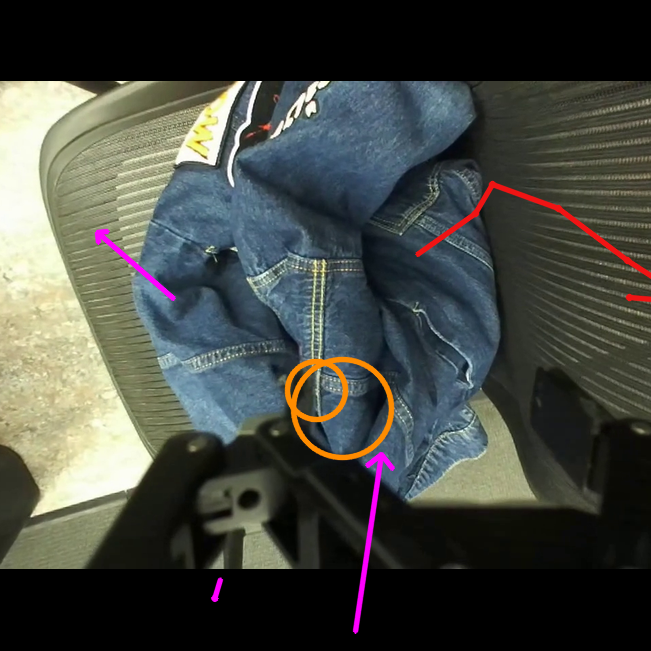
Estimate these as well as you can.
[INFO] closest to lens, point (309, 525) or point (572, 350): point (309, 525)
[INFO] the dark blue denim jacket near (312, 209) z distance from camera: 40 centimeters
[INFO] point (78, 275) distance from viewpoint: 60 centimeters
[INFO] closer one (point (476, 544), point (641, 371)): point (476, 544)
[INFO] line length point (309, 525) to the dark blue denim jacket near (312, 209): 32 centimeters
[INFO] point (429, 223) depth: 46 centimeters
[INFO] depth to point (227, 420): 44 centimeters
